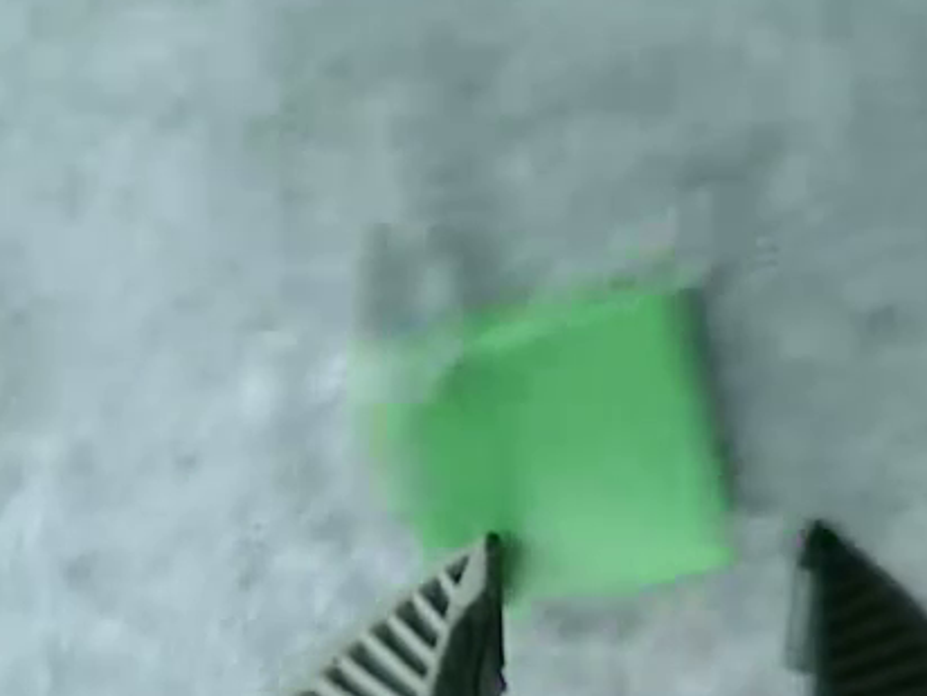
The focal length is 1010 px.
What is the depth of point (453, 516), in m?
0.12
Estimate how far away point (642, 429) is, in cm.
11.7
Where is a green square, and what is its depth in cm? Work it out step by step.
Position in the image: (561, 442)
Endpoints: (379, 478), (716, 421)
Span in the image = sqrt((716 - 379)**2 + (478 - 421)**2) = 342 px
Actual span ~ 4.0 cm
Distance = focal length * actual span / span in the image = 1010 * 4.0 / 342 = 11.8 cm
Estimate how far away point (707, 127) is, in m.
0.10
